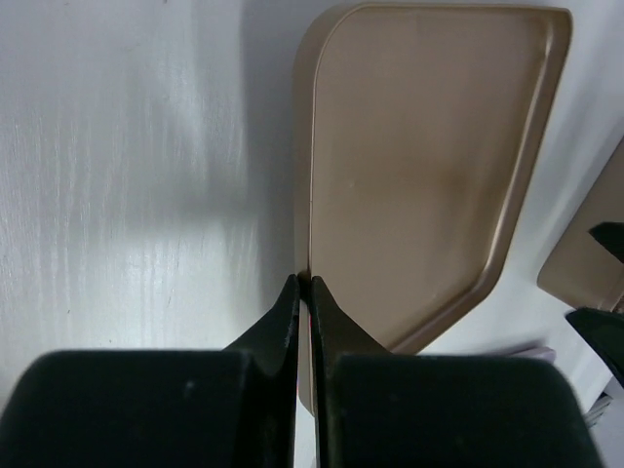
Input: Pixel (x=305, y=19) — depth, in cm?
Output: Depth: 14.3 centimetres.
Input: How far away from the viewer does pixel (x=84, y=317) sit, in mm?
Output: It's roughly 151 millimetres from the lens.
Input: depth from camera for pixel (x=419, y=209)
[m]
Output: Around 0.212 metres.
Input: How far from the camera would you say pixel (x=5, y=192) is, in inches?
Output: About 4.7 inches from the camera.
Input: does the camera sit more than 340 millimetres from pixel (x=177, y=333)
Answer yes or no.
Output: no
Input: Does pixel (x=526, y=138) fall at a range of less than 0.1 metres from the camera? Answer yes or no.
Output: no
